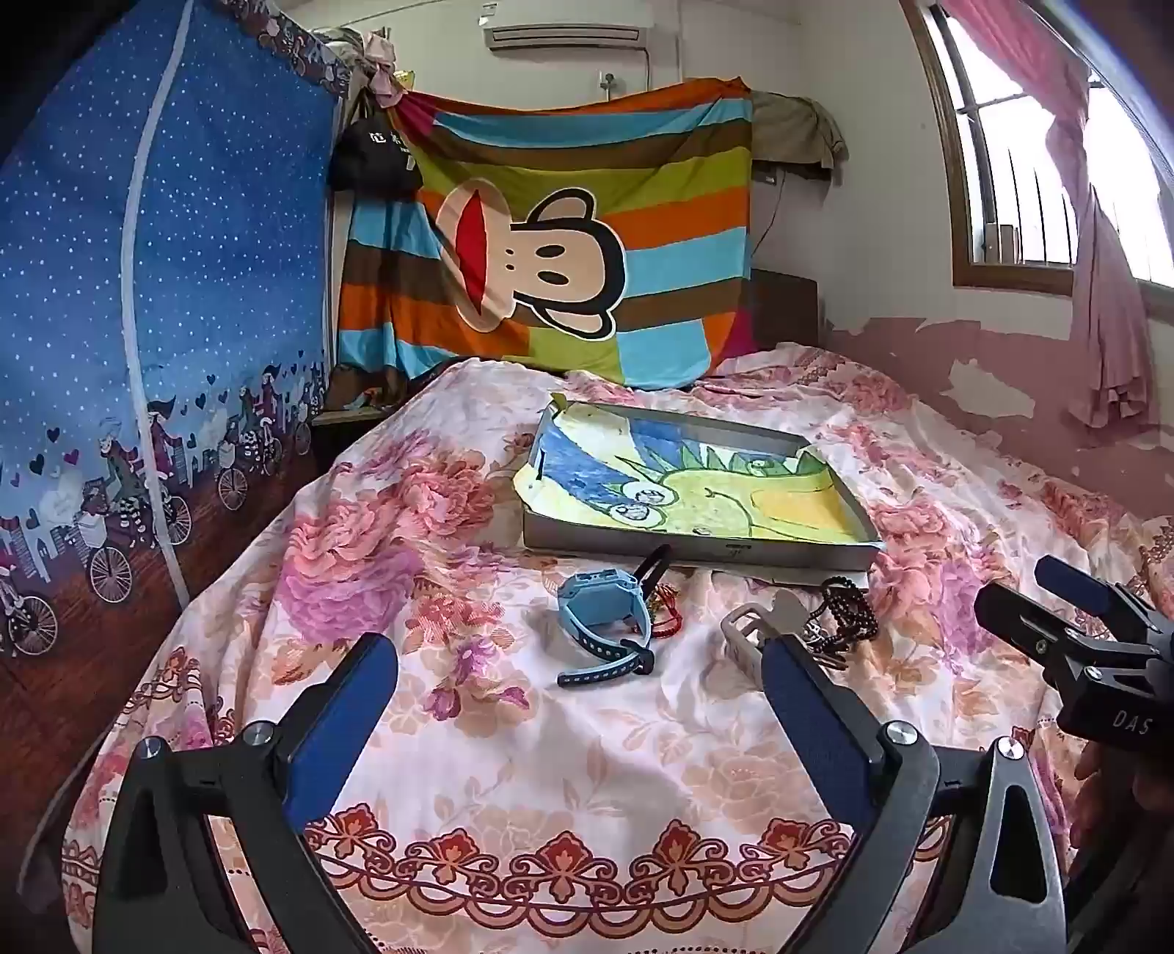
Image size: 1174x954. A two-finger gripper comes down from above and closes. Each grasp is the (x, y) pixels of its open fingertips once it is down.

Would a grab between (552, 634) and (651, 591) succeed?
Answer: Yes

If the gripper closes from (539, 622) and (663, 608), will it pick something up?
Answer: Yes

